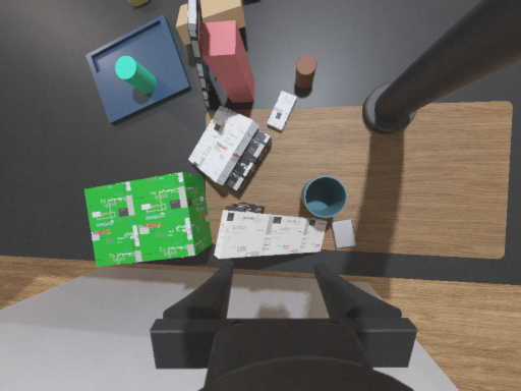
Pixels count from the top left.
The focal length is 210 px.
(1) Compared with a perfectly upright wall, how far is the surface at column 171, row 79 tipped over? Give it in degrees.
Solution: 90
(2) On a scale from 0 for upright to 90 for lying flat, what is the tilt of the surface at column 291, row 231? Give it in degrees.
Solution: 44
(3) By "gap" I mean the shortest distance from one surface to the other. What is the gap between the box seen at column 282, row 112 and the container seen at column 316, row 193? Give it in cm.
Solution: 11.6
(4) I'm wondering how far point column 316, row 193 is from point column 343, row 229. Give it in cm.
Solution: 8.6
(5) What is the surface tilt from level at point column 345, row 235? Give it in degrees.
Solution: 0
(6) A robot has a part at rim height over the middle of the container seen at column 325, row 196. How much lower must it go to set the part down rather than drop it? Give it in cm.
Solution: 9.3
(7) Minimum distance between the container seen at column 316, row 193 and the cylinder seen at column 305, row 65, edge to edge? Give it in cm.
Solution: 18.2
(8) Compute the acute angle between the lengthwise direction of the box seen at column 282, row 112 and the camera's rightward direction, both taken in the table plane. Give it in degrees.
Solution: 65
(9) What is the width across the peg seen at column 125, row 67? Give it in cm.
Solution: 4.3
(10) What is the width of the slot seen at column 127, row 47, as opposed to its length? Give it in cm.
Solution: 4.1
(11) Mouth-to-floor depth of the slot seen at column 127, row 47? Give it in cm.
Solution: 0.8
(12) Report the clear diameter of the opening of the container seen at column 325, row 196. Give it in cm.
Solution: 6.2
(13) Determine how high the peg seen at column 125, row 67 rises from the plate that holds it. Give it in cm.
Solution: 6.2
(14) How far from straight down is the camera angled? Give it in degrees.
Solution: 8
